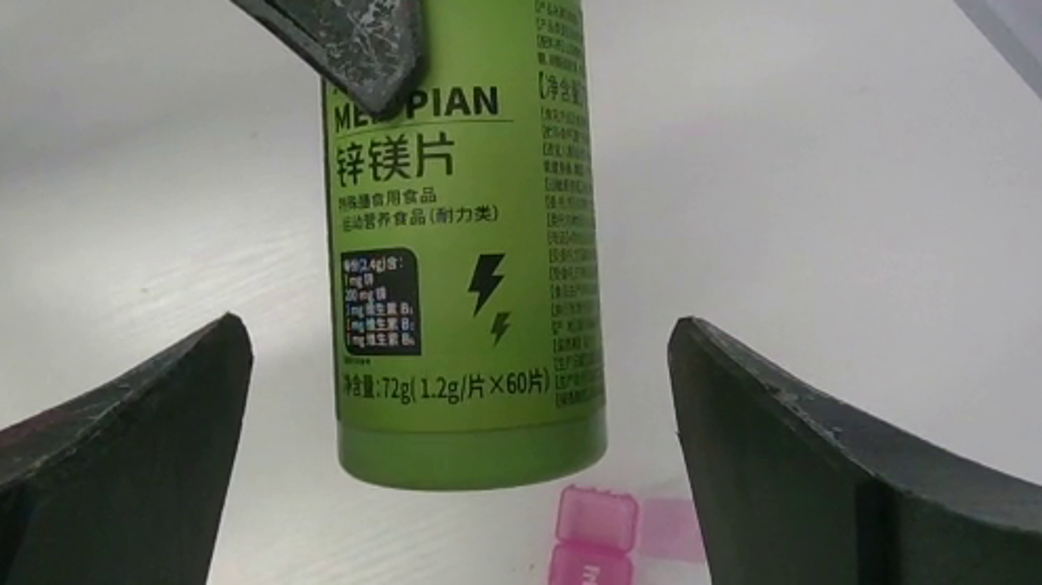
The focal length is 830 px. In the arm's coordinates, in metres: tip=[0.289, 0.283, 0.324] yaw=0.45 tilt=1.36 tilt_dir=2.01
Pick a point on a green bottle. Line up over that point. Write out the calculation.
Green bottle: pixel (462, 198)
Spot straight below the gripper: (461, 339)
Offset right in the image ~ -0.001 m
Offset up in the image ~ 0.015 m
Image right, in the arm's axes = (cos(yaw), sin(yaw)) = (cos(0.45), sin(0.45)) = (0.900, 0.435)
Image up, in the arm's axes = (-sin(yaw), cos(yaw)) = (-0.435, 0.900)
Move = offset right * image right + offset up * image up = -0.001 * (0.900, 0.435) + 0.015 * (-0.435, 0.900) = (-0.007, 0.013) m
New position = tip + move = (0.289, 0.283) + (-0.007, 0.013) = (0.282, 0.296) m
Length of the move = sqrt((-0.007)**2 + 0.013**2) = 0.015 m
Lined up already (within 0.02 m)? 0.015 < 0.02, so yes
